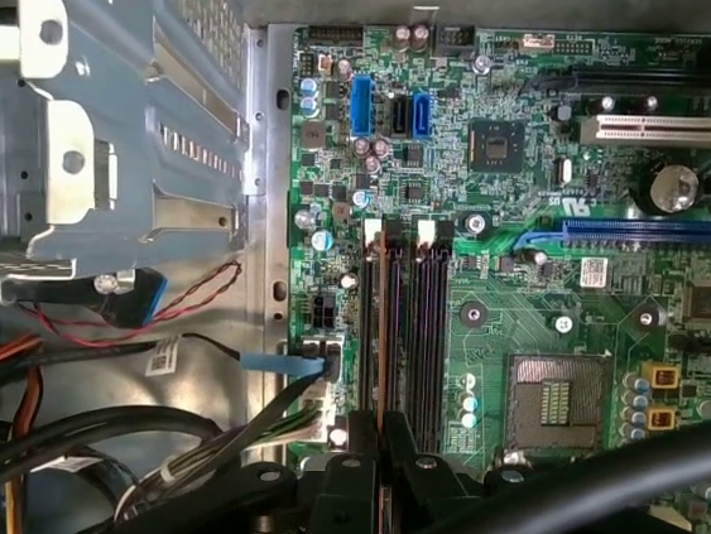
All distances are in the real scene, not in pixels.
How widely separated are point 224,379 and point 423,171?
0.129 m

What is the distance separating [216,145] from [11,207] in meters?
0.122

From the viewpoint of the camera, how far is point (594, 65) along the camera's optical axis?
205 millimetres

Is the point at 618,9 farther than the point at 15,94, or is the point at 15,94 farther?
the point at 15,94

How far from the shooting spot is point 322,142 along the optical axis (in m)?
0.208

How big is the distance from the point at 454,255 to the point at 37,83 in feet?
0.563

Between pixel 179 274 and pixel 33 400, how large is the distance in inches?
3.09

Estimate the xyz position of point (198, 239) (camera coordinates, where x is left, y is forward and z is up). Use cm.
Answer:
(4.8, 15.0, 0.8)

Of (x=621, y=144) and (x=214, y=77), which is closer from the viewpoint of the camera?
(x=214, y=77)

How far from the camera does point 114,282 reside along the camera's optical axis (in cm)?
15.2

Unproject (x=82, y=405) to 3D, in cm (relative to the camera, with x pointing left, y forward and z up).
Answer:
(12.8, 22.9, -6.5)

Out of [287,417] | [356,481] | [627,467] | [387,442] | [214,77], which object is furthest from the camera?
[287,417]

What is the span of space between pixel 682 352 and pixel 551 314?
0.202 feet

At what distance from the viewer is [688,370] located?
0.222 m

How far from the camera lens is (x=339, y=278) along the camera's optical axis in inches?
8.38

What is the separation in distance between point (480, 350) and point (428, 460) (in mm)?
104

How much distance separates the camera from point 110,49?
0.269 feet

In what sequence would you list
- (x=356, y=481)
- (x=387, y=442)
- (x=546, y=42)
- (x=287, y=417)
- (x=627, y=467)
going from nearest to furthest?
1. (x=627, y=467)
2. (x=356, y=481)
3. (x=387, y=442)
4. (x=287, y=417)
5. (x=546, y=42)

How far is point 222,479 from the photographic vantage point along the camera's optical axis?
103mm

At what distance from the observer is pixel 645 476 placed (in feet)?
0.235

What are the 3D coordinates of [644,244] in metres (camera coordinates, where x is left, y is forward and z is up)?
(-0.124, 0.217, 0.010)

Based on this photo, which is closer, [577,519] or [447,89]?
[577,519]

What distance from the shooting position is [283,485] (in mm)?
102
